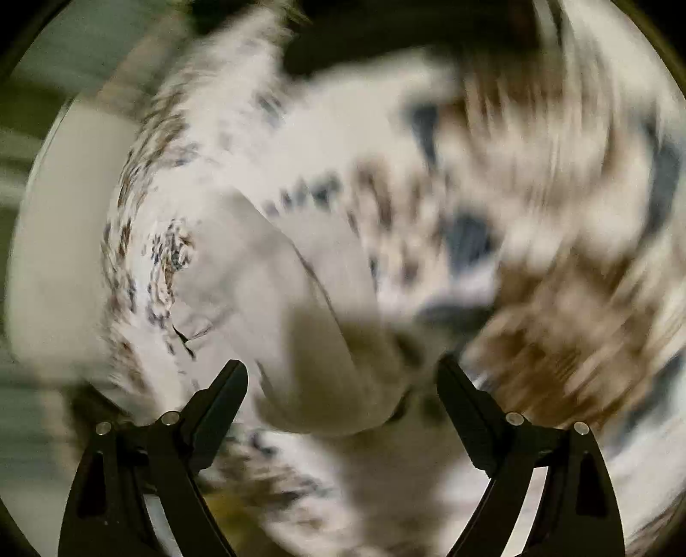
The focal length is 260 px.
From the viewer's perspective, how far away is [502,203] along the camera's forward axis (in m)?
0.157

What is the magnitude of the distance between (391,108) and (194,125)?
40.7cm

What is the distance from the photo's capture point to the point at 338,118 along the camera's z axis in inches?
8.97

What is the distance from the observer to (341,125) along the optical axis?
0.226 meters

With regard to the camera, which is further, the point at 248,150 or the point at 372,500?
the point at 248,150

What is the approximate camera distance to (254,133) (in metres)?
0.287

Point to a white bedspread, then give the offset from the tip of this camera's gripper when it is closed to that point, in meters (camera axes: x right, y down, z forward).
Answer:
[535,214], offset (0.136, -0.086, 0.015)

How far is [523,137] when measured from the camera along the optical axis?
0.145 m

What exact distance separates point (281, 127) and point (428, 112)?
17.0 centimetres

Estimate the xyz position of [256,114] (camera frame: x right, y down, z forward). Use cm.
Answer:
(-11.5, -23.1, 29.2)

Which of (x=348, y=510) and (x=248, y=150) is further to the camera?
(x=248, y=150)

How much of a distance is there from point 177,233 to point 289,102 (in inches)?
9.93

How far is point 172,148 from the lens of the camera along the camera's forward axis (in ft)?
1.386

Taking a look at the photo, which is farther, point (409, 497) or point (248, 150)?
point (248, 150)

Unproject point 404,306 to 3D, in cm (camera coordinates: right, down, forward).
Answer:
(4.5, 1.6, 18.7)

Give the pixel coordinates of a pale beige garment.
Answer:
(299, 308)

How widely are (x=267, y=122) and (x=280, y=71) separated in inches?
4.40

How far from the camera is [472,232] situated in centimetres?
16.8

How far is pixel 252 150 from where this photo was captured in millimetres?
282
